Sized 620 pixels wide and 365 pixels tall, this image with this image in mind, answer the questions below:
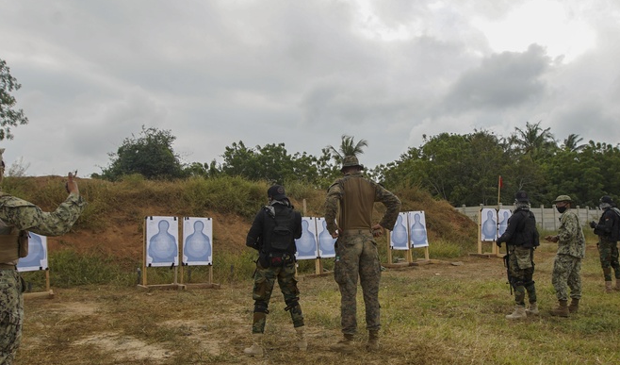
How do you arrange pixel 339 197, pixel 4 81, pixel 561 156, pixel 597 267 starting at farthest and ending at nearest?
pixel 561 156
pixel 4 81
pixel 597 267
pixel 339 197

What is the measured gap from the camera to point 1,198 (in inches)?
125

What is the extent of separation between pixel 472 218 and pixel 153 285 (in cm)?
2038

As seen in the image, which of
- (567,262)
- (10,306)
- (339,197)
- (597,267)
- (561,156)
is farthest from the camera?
(561,156)

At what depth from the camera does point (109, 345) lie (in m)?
5.56

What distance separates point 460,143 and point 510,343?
108 ft

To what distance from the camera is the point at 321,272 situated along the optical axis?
12807 millimetres

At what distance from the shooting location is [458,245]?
1884 cm

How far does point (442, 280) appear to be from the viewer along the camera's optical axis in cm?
1081

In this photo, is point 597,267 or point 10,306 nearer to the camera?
point 10,306

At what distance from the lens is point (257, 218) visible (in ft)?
17.9

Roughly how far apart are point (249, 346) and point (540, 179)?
34516mm

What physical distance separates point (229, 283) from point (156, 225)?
210cm

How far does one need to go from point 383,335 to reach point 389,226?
4.20 feet

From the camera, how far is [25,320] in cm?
689

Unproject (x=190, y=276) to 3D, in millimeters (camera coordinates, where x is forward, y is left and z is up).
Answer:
(10826, 2648, -2101)

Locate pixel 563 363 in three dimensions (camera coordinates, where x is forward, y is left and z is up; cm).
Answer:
(453, -235, -168)

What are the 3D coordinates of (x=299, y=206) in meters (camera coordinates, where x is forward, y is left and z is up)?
(18.99, 0.42, -0.93)

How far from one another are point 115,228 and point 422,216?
9158 mm

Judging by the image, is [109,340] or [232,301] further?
[232,301]

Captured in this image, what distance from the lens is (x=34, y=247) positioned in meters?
9.53

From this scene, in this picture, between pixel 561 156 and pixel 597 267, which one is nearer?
pixel 597 267

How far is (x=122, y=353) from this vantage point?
521 cm
